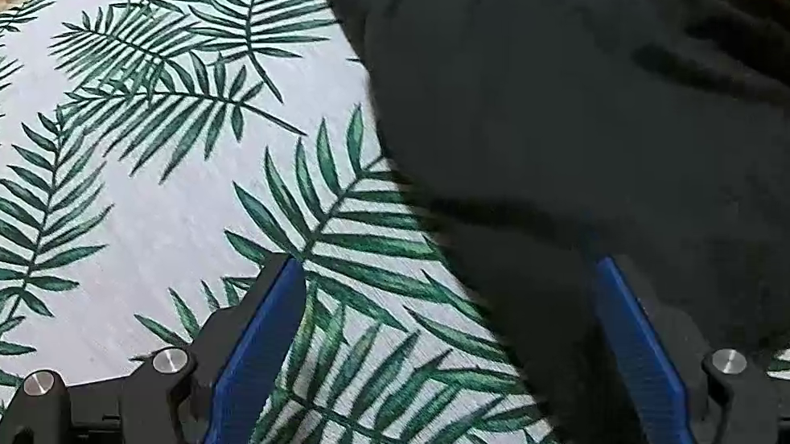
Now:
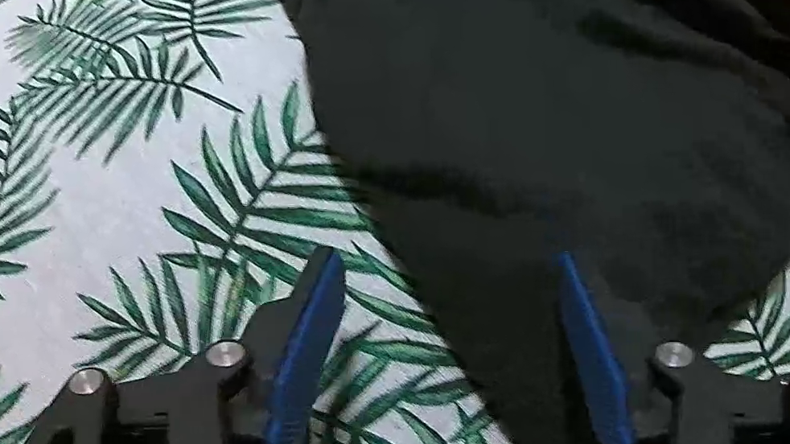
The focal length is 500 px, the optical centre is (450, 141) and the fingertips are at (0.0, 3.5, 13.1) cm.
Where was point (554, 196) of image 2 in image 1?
[602, 216]
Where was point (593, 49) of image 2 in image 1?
[646, 80]
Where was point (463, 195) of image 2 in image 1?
[535, 227]
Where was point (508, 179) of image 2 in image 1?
[567, 205]
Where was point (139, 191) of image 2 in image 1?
[198, 210]
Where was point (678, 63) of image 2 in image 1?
[726, 96]
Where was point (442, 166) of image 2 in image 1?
[514, 198]
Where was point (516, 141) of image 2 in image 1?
[584, 175]
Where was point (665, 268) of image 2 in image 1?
[714, 295]
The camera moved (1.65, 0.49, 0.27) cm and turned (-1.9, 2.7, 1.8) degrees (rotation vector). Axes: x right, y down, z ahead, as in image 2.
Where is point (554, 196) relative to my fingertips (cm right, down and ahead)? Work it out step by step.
Match in image 1: (602, 216)
Lens distortion: too large to triangulate
Depth ≈ 16.1 cm
Right of the camera = (x − centre x) × depth ÷ focal length = (554 − 450) × 16.1 ÷ 500 = 3.3 cm
Down from the camera = (y − centre y) × depth ÷ focal length = (196 − 141) × 16.1 ÷ 500 = 1.8 cm
From the fingertips = (right, down, depth) − fingertips = (3.3, 1.8, 16.1) − (0.0, 3.5, 13.1) = (3.3, -1.7, 3.0) cm
Between the fingers? no
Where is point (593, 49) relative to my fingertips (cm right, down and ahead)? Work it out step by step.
Match in image 1: (646, 80)
Lens distortion: too large to triangulate
Depth ≈ 21.4 cm
Right of the camera ≈ 6.4 cm
Down from the camera ≈ -4.1 cm
From the fingertips = (right, down, depth) − fingertips = (6.4, -4.1, 21.4) − (0.0, 3.5, 13.1) = (6.4, -7.6, 8.3) cm
Between the fingers? no
